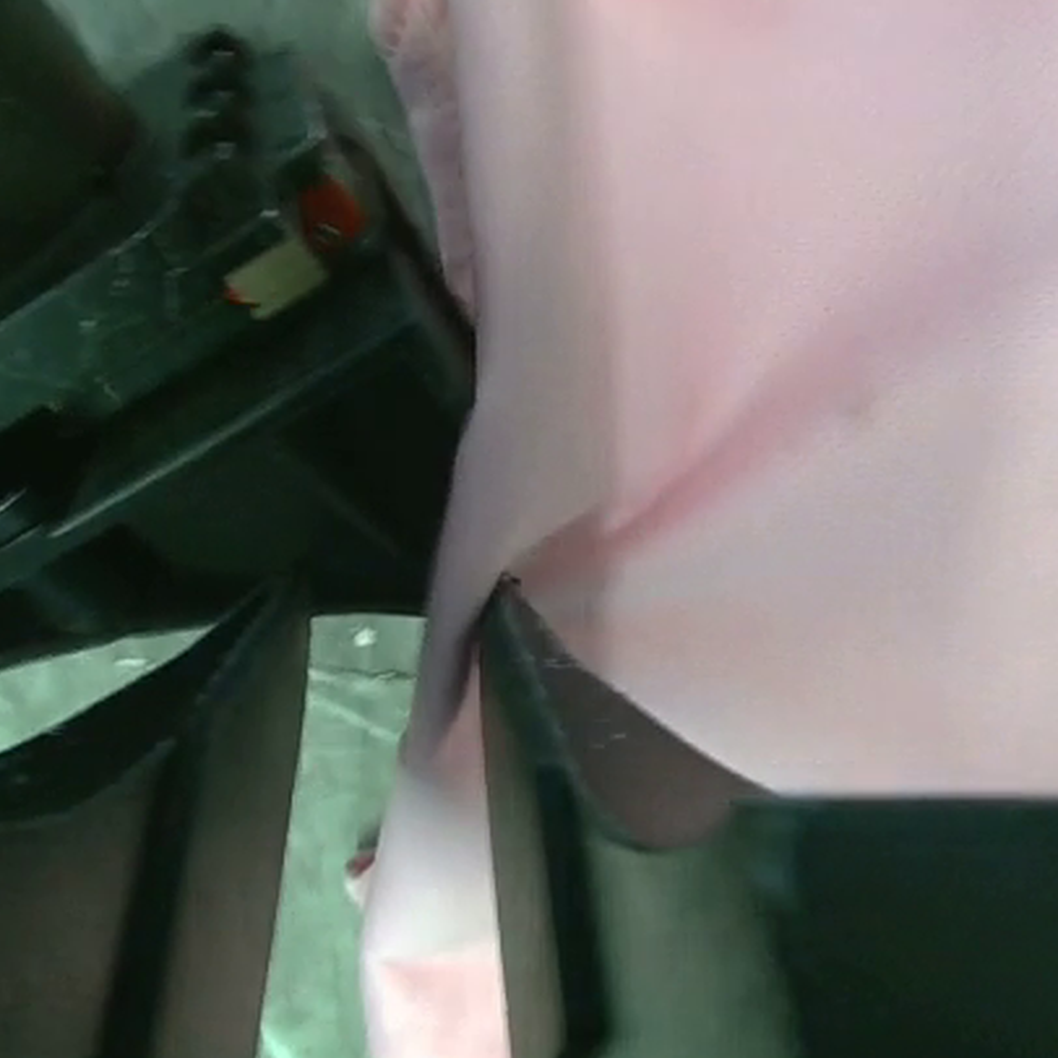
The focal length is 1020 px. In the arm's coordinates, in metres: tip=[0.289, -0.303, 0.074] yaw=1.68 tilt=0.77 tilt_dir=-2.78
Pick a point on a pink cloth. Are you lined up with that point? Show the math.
Pink cloth: pixel (845, 160)
Going straight down, the gripper lands at: (408, 586)
Offset right in the image ≈ 0.065 m
Offset up in the image ≈ 0.069 m
Image right, in the arm's axes = (cos(yaw), sin(yaw)) = (cos(1.68), sin(1.68)) = (-0.109, 0.994)
Image up, in the arm's axes = (-sin(yaw), cos(yaw)) = (-0.994, -0.109)
Move = offset right × image right + offset up × image up = 0.065 × (-0.109, 0.994) + 0.069 × (-0.994, -0.109) = (-0.076, 0.057) m
Goal = tip + move = (0.289, -0.303) + (-0.076, 0.057) = (0.213, -0.246) m
Length of the move = √((-0.076)² + 0.057²) = 0.095 m
Lined up (within 0.02 m)? 0.095 ≥ 0.02, so no
